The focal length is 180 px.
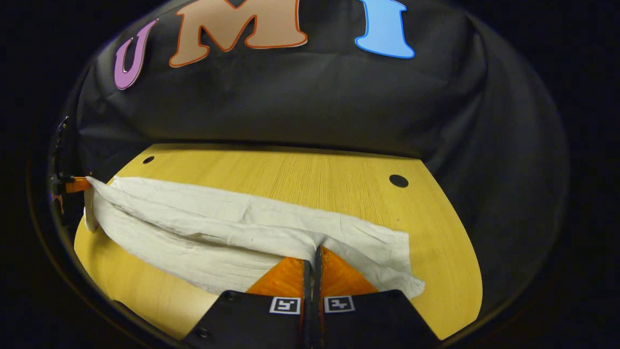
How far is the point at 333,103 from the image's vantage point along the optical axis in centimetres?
39.2

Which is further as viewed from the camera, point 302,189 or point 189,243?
point 302,189

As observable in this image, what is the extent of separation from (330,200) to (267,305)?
0.299 m

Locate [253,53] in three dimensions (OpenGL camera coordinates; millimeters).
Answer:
(-133, 324, -299)

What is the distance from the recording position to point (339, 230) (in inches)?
10.36

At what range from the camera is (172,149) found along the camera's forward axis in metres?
0.499

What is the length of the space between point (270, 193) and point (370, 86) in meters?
0.371

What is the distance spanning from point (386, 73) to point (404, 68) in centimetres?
5.9

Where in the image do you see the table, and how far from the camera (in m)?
(310, 177), 0.414 m

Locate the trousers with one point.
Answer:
(223,231)

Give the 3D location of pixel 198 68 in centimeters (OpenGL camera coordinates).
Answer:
(-28.7, 31.2, -29.6)

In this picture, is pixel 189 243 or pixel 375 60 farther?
pixel 375 60

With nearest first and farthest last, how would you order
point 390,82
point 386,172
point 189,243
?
point 189,243 → point 390,82 → point 386,172

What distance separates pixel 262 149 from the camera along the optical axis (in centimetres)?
52.0

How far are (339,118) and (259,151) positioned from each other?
257 mm

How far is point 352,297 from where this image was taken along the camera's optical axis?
64 millimetres

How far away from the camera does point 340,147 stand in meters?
0.493

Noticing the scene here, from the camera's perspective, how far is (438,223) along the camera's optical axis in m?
0.281

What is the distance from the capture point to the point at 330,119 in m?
0.421
